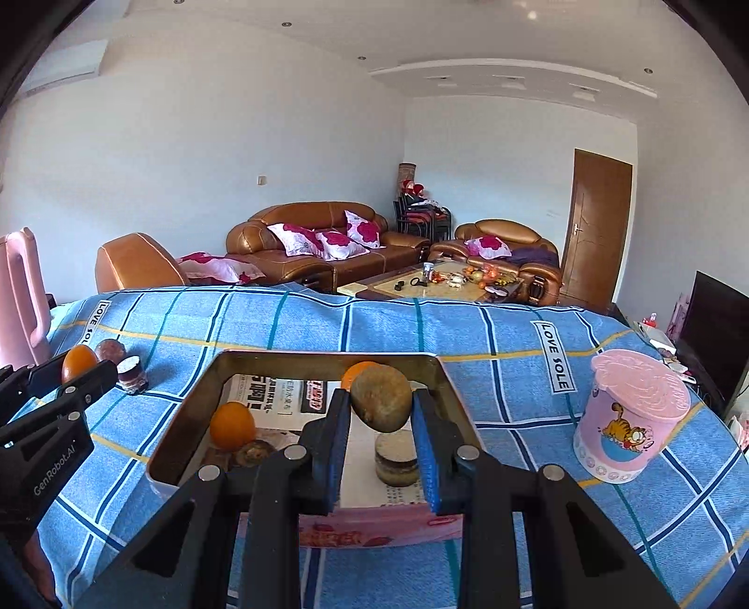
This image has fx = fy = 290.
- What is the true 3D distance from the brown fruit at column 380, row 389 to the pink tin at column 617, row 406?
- ~17.9 centimetres.
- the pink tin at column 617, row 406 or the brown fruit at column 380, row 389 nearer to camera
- The brown fruit.
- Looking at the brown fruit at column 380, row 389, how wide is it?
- ~2.4 centimetres.
